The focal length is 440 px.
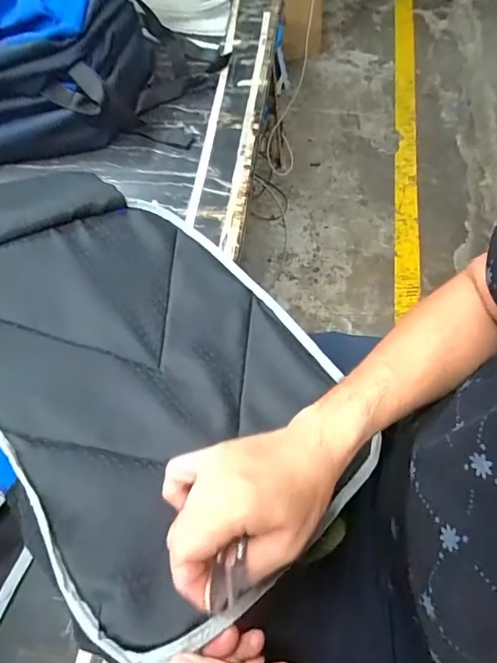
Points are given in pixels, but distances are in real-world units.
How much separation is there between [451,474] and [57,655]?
0.382 m

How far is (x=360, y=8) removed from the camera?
1982 mm

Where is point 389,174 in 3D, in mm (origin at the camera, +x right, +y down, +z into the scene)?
(514, -574, 1584)

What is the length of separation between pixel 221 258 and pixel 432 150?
1.346 metres

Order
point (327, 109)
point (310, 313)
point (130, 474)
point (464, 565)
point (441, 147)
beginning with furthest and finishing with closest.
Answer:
point (327, 109), point (441, 147), point (310, 313), point (130, 474), point (464, 565)

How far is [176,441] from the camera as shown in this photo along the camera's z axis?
0.417 metres

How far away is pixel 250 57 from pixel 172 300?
1.732ft

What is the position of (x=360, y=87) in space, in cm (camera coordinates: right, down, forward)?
(44.9, -98.2, 173.5)

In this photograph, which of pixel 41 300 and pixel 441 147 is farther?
pixel 441 147

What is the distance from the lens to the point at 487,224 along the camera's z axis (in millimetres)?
1411

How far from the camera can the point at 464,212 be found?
145.2 cm

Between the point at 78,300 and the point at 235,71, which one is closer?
the point at 78,300

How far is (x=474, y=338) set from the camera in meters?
0.394

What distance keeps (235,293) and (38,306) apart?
0.209 m

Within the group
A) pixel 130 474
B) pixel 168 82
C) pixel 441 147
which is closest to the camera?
pixel 130 474

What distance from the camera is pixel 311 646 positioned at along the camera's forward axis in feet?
1.403

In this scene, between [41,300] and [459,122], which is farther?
[459,122]

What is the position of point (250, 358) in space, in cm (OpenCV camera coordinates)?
(0.2, 2.8, 47.3)

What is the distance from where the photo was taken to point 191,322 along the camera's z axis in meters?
0.488

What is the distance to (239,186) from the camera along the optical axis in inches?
25.12

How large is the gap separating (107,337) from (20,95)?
437 mm

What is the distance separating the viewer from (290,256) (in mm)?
1485

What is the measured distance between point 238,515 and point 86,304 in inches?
11.40
